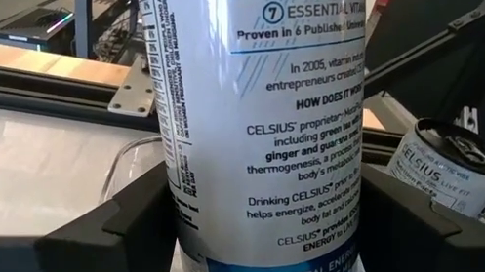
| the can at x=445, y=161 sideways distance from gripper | 9.4cm right |
